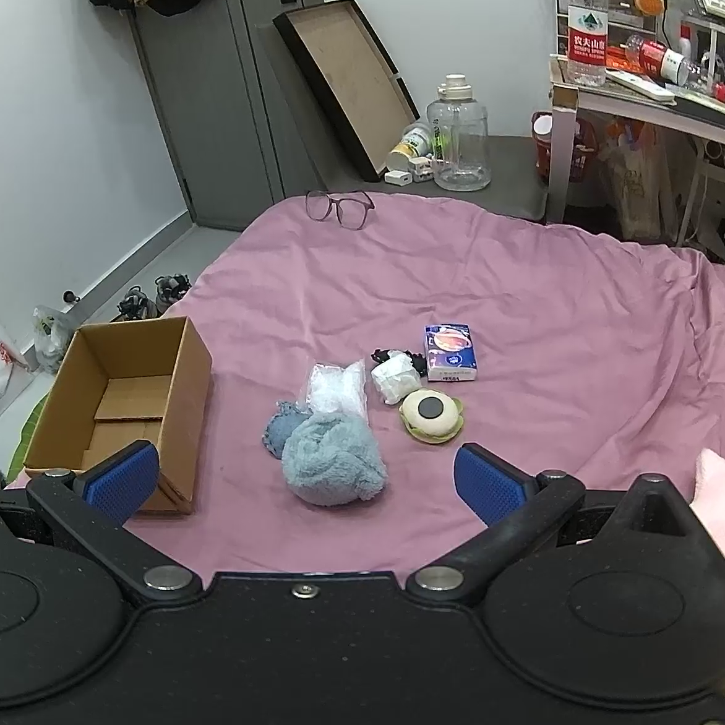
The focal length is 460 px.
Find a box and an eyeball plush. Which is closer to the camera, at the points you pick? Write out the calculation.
Box: at (128, 382), depth: about 57.1 cm
Eyeball plush: at (430, 416), depth: about 41.8 cm
Comparison: 41.8 < 57.1
Closer to the camera: eyeball plush
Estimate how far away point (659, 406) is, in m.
0.377
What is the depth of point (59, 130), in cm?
126.6
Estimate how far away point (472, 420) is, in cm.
43.3
